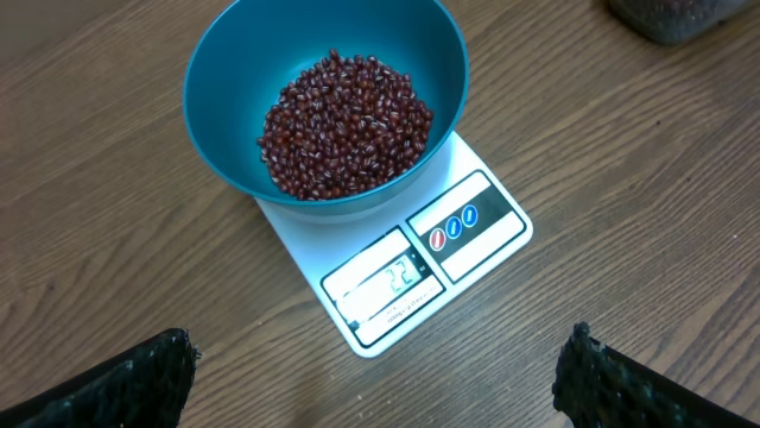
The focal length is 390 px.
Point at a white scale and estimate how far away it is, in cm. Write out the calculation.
Position in the image: (388, 260)
Endpoints: (310, 282), (487, 168)
Apparent size = √((487 − 310)² + (282 − 168)²) = 211 px
Real size ≈ 15.1 cm
Distance = focal length × real size ÷ apparent size = 390 × 15.1 ÷ 211 = 27.9 cm
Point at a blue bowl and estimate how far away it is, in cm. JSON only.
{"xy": [267, 39], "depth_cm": 27.2}
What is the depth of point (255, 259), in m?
0.295
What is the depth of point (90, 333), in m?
0.286
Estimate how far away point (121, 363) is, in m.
0.073
